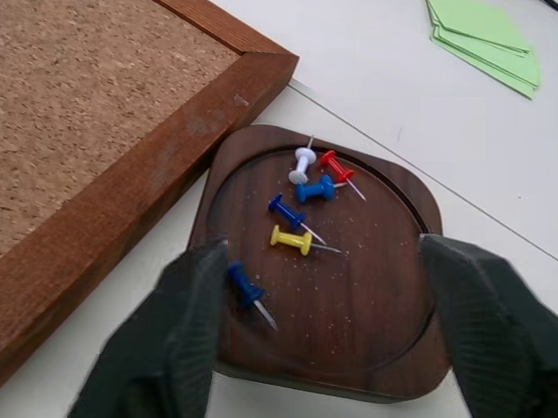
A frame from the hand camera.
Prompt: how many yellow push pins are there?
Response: there is one yellow push pin.

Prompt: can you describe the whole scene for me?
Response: a dark brown wooden tray with rounded corners holds several push pins, with a wood-framed cork board beside it at the upper left. some light green paper notes lie on the white surface at the upper right. two dark, blurry gripper fingers reach in from the bottom of the view.

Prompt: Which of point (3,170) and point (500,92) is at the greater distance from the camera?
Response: Point (500,92)

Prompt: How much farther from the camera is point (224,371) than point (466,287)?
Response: 3.7 centimeters

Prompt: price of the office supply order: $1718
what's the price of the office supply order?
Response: the office supply order costs $1718.

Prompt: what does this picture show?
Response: a handful of colorful push pins sit on a dark wooden tray next to a framed cork board on a white surface.

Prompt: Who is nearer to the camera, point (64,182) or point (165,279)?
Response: Point (165,279)

